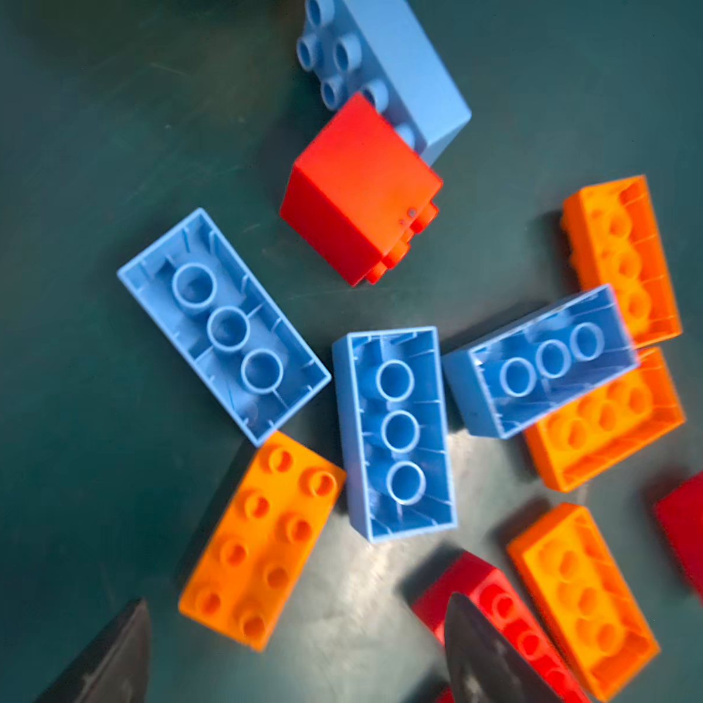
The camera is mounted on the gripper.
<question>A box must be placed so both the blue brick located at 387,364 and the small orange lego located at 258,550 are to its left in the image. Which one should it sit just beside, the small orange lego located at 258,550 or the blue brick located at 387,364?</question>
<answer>the blue brick</answer>
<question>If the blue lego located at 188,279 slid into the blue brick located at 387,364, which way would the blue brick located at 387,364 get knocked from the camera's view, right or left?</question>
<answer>right</answer>
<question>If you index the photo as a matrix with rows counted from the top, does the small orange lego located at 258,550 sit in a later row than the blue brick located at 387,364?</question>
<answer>yes</answer>
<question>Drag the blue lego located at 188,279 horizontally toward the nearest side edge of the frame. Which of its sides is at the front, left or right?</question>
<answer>left</answer>
